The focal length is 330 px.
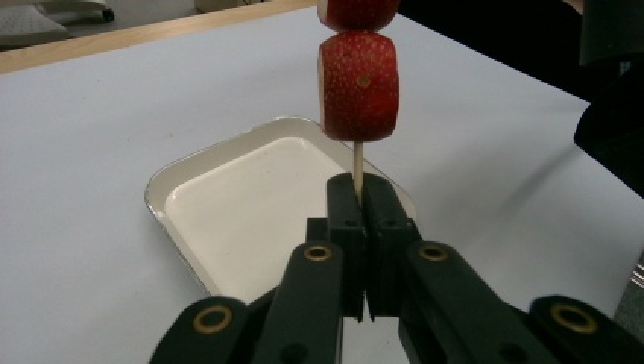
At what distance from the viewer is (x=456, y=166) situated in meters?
0.303

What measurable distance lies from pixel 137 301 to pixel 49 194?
11.5 centimetres

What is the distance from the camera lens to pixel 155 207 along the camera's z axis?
0.736ft

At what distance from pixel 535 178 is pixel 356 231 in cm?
29.3

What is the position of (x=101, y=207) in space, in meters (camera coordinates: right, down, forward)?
(-0.157, 0.018, 0.232)

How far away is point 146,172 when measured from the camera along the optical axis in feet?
0.847

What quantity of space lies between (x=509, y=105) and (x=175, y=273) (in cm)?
38.9

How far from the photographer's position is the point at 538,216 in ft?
0.886

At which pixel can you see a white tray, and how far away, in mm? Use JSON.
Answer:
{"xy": [243, 220], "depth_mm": 234}

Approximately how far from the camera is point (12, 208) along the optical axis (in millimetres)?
225

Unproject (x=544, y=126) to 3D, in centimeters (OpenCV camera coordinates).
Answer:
(24.5, -6.1, 36.1)

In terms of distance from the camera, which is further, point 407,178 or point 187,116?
point 187,116

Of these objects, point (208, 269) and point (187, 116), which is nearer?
point (208, 269)

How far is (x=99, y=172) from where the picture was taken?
253 millimetres

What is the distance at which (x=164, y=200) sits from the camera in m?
0.237

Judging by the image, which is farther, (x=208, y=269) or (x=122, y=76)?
(x=122, y=76)

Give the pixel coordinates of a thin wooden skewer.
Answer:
[357, 161]

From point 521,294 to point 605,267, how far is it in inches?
3.12

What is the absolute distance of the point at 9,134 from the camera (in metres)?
0.270
